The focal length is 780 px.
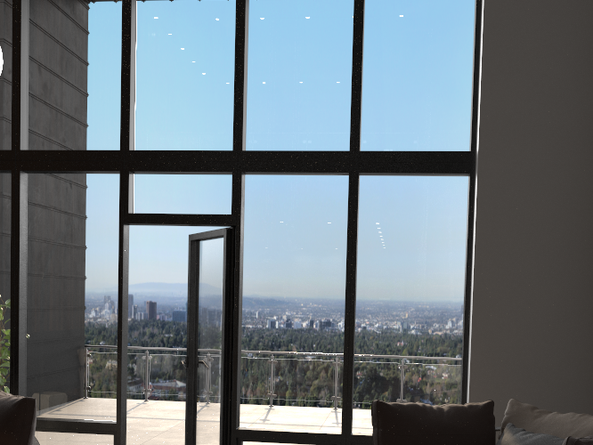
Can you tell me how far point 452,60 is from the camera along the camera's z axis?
582 cm

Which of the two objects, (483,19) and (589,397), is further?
(483,19)

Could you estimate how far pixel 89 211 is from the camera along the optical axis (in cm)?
607

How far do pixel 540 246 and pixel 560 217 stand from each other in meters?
0.23

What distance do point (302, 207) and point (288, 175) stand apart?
0.85 feet

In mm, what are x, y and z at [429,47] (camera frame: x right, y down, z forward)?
(958, -1237, 5849)

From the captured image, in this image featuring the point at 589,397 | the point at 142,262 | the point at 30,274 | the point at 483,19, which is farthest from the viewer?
the point at 142,262

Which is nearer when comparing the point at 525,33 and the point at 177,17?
the point at 525,33

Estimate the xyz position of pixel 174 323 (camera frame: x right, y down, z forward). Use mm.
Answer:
(-3741, 3078, 23665)

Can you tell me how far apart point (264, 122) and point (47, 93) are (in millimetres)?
1699

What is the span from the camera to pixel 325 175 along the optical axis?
585 cm

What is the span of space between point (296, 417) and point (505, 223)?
206 cm

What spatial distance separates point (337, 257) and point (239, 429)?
1467mm

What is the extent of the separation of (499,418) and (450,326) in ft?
2.49

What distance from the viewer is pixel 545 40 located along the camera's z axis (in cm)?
548

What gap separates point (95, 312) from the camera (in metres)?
5.98

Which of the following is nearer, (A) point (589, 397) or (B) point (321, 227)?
(A) point (589, 397)

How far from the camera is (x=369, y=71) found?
19.3 feet

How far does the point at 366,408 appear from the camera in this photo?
5.63m

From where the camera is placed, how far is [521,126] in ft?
17.8

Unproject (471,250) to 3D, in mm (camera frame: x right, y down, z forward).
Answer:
(1241, 201, 5550)

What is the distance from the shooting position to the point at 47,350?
600cm

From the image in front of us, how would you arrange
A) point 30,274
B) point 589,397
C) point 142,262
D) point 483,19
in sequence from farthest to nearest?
point 142,262, point 30,274, point 483,19, point 589,397
